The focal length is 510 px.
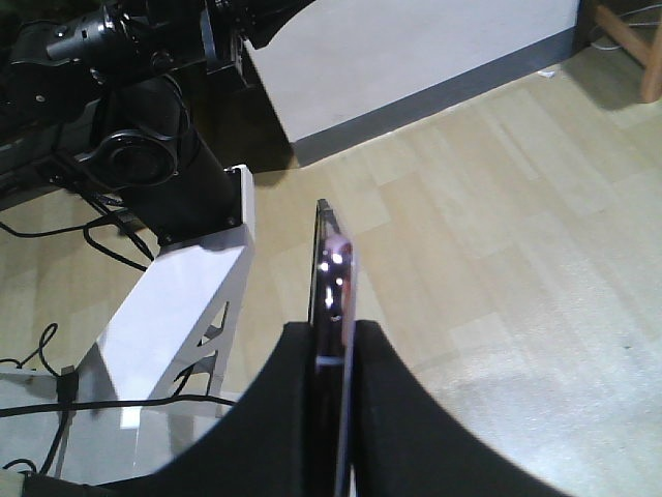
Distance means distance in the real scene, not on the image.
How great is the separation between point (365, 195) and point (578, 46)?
2.645ft

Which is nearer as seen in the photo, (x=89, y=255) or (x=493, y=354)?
(x=493, y=354)

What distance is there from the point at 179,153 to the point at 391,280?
967 mm

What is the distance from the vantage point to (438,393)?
3.699ft

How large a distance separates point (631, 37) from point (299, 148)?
3.222 ft

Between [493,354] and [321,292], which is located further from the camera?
[493,354]

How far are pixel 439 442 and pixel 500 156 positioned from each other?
58.38 inches

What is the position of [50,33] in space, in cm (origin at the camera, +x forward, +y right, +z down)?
(37.1, -20.0, -14.3)

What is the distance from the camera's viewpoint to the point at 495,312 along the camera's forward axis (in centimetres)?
120.7

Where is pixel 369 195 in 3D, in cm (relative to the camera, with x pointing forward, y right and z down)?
(149.0, 11.8, -10.8)

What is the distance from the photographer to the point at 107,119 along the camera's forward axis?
14.82 inches

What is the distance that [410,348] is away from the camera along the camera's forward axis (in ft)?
3.955

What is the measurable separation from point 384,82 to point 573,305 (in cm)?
77.5

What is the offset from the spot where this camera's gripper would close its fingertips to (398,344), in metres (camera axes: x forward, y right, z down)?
(1.088, 0.164, 0.235)

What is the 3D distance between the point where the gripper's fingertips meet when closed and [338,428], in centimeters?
3.3

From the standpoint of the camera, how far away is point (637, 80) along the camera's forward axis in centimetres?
149.5

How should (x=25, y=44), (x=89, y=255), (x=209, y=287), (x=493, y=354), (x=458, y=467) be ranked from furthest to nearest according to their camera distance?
1. (x=89, y=255)
2. (x=493, y=354)
3. (x=209, y=287)
4. (x=25, y=44)
5. (x=458, y=467)

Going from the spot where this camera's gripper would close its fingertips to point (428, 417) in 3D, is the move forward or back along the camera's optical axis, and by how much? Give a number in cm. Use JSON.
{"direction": "back", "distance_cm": 4.2}

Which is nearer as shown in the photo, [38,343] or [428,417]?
[428,417]

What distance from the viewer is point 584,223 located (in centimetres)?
128.3

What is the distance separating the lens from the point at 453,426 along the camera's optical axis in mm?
77

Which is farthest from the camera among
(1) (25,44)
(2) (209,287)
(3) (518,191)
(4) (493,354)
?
(3) (518,191)

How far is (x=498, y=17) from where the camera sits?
1.409 m

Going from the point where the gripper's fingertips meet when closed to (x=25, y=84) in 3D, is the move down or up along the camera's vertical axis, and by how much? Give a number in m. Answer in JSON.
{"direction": "up", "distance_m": 0.129}

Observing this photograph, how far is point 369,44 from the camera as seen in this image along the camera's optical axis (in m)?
1.361

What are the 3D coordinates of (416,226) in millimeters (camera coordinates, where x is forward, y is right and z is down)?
(1391, 237, -16)

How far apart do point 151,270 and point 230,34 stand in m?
0.273
